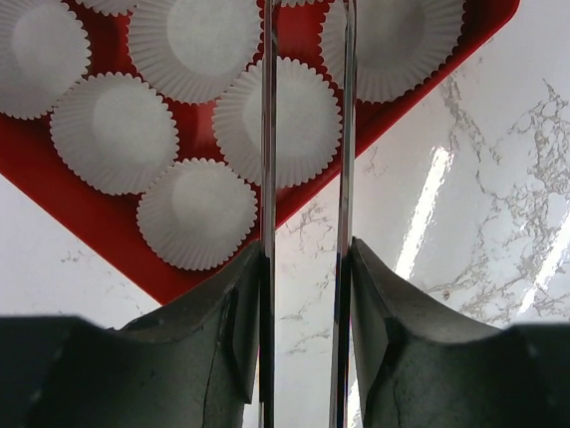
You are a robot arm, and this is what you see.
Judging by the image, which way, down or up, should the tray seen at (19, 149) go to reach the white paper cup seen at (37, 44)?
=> up
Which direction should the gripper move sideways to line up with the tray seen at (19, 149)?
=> left
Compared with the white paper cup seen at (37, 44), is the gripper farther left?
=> no
